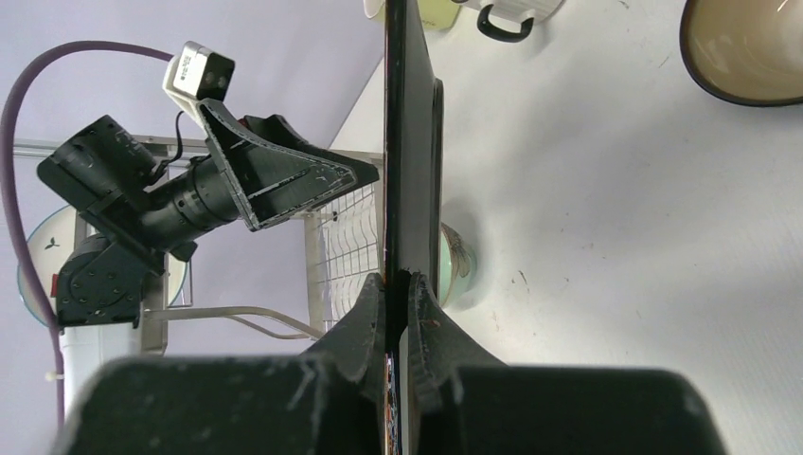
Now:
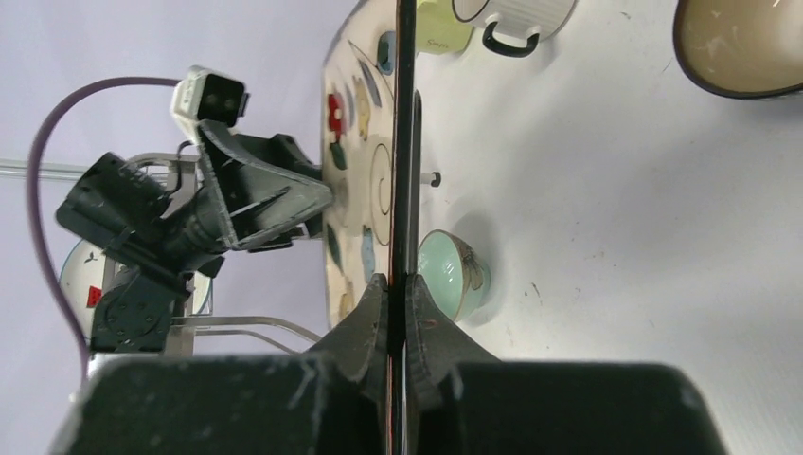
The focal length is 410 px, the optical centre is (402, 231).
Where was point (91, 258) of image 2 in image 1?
[52, 244]
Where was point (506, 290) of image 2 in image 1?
[492, 276]
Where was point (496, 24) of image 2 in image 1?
[492, 7]
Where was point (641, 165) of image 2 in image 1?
[635, 160]
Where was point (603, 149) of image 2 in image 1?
[596, 142]
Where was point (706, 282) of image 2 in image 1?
[694, 278]
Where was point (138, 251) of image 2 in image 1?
moved
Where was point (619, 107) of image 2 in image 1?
[614, 100]
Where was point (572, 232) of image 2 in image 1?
[562, 223]
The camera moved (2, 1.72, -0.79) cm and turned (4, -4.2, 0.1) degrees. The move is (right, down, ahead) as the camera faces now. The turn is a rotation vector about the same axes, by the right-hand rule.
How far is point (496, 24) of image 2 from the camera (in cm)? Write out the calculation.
In image 1: (492, 7)
Lens distortion: small
With the camera's turn undone = (492, 7) rotated by (-4, 4.2, -0.1) degrees = (520, 39)
Parallax in x = 520 - 496 = 24 px
Pixels from centre = 520 - 402 = 118 px
Depth = (focal length × move right - pixels from centre × move ahead) / parallax = (410 × 2 - 118 × (-0.79)) / 24 = (820 - (-93.22)) / 24 = 913.22 / 24 = 38.1 cm
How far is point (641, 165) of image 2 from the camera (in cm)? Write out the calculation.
In image 1: (635, 160)
Lens distortion: small
With the camera's turn undone = (635, 160) rotated by (-4, 4.2, -0.1) degrees = (674, 186)
Parallax in x = 674 - 641 = 33 px
Pixels from centre = 674 - 402 = 272 px
Depth = (focal length × move right - pixels from centre × move ahead) / parallax = (410 × 2 - 272 × (-0.79)) / 33 = (820 - (-214.88)) / 33 = 1034.88 / 33 = 31.4 cm
